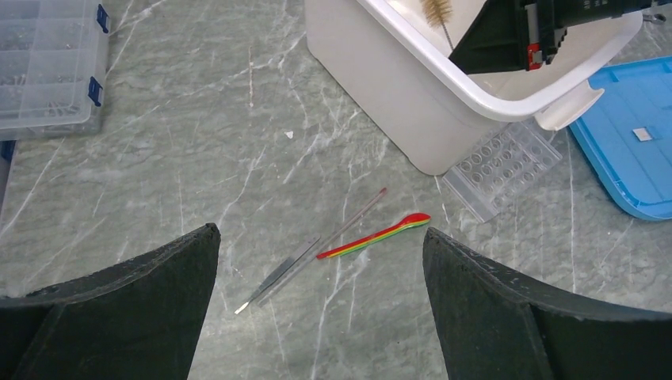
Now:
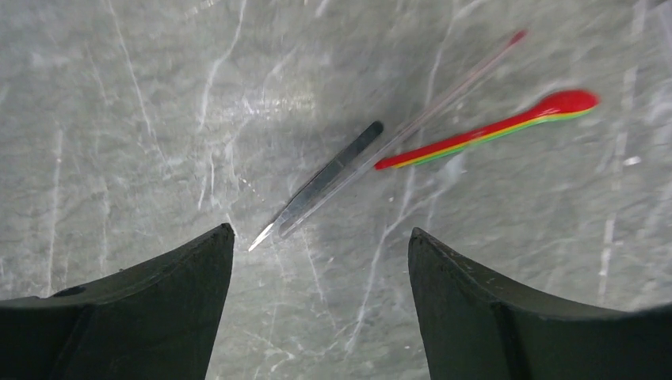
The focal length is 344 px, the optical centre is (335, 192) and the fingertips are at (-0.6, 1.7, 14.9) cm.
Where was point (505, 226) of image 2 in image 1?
[402, 294]
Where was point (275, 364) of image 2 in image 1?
out of view
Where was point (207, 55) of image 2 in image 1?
[224, 200]
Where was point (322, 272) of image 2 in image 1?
[284, 335]
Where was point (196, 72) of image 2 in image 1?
[217, 209]
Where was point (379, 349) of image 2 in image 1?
out of view
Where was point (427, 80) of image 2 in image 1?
[341, 211]
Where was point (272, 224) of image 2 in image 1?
[251, 298]
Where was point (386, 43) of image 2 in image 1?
[318, 195]
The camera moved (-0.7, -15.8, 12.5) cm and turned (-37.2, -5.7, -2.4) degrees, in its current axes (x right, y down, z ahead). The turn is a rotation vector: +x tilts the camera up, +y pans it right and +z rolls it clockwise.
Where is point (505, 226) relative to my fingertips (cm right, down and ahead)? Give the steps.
In image 1: (402, 294)
Lens distortion: small
With the camera's turn undone = (402, 294) rotated by (37.2, 5.7, 2.4) degrees = (442, 65)
Parallax in y = 65 − 226 = -161 px
Pixels from centre = 65 − 192 = -127 px
Depth = (focal length × move down − pixels from centre × move ahead) ÷ parallax = (344 × (-15.8) − (-127) × 12.5) ÷ (-161) = (-5435.2 − (-1587.5)) ÷ (-161) = -3847.7 ÷ (-161) = 23.9 cm
Right of the camera ≈ 12.0 cm
Down from the camera ≈ 2.4 cm
Offset = (right, down, depth) − fingertips = (12.0, 2.4, 23.9) − (-0.6, 1.7, 14.9) = (12.6, 0.7, 9.0) cm
Is that point where the fingertips would close? no
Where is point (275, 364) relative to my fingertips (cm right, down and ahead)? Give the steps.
In image 1: out of view, so can't triangulate
Depth ≈ 27.8 cm
Right of the camera ≈ -4.9 cm
Down from the camera ≈ 14.1 cm
Offset = (right, down, depth) − fingertips = (-4.9, 14.1, 27.8) − (-0.6, 1.7, 14.9) = (-4.3, 12.4, 12.9) cm
Is that point where the fingertips would close? no
